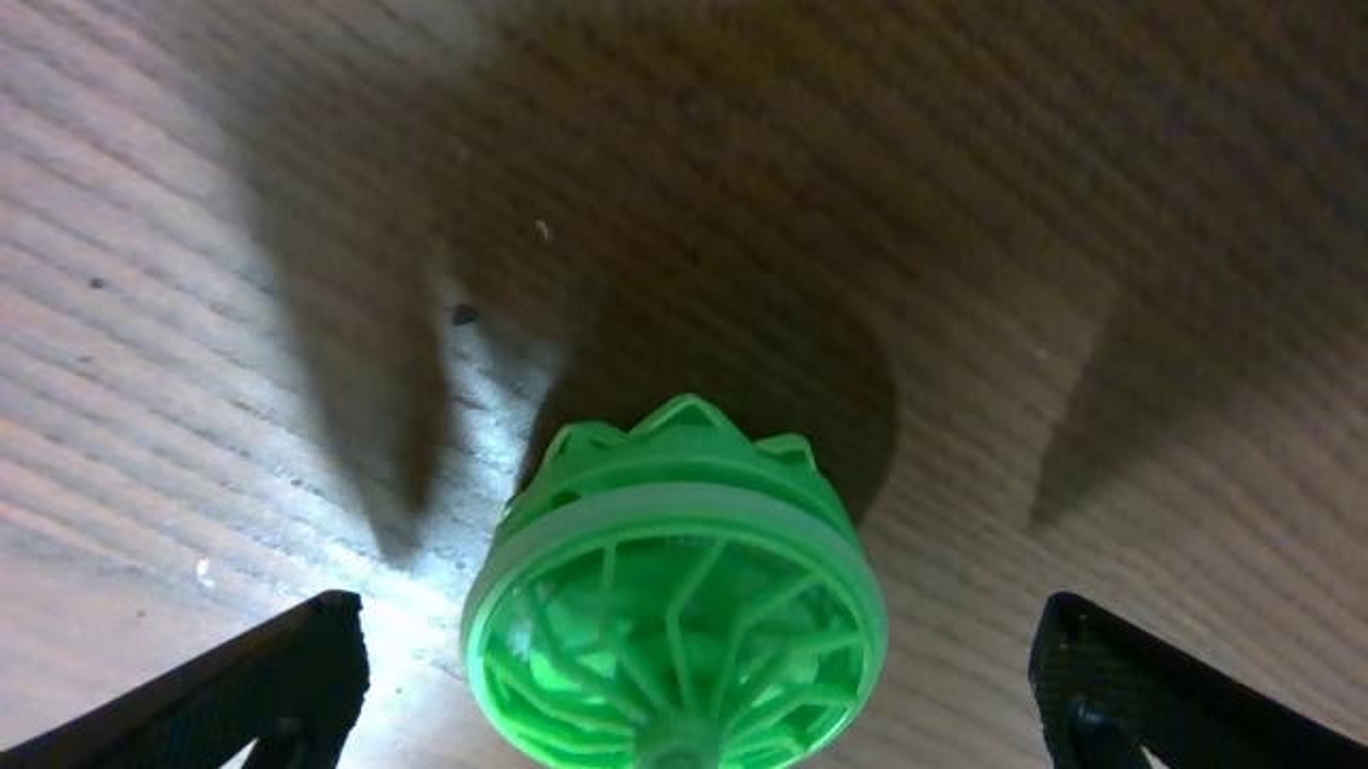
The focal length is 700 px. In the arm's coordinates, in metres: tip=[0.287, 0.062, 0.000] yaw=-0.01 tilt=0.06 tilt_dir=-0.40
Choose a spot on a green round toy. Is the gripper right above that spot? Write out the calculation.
Green round toy: at (676, 618)
Spot straight below the gripper: (683, 630)
Error right in the picture ≈ -0.001 m
Error up in the picture ≈ 0.016 m
Picture right, in the arm's axes = (cos(yaw), sin(yaw)) = (cos(-0.01), sin(-0.01)) = (1.000, -0.010)
Picture up, in the arm's axes = (-sin(yaw), cos(yaw)) = (0.010, 1.000)
Move = error right · picture right + error up · picture up = -0.001 · (1.000, -0.010) + 0.016 · (0.010, 1.000) = (-0.001, 0.016) m
New position = tip + move = (0.287, 0.062) + (-0.001, 0.016) = (0.286, 0.078) m
Length of the move = √((-0.001)² + 0.016²) = 0.016 m
Lined up (within 0.02 m)? 0.016 < 0.02, so yes
